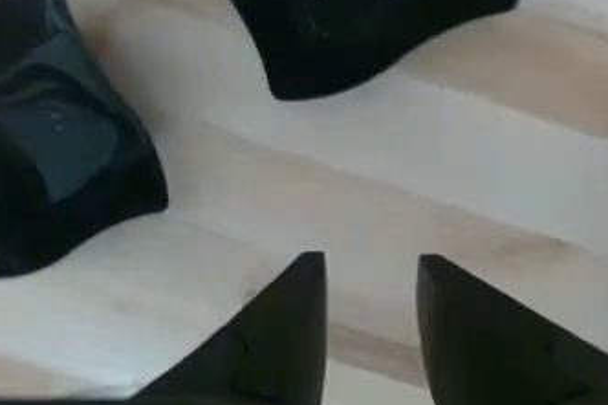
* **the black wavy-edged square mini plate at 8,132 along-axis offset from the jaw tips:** 11.8 cm
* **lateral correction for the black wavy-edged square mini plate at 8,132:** 12.7 cm to the left
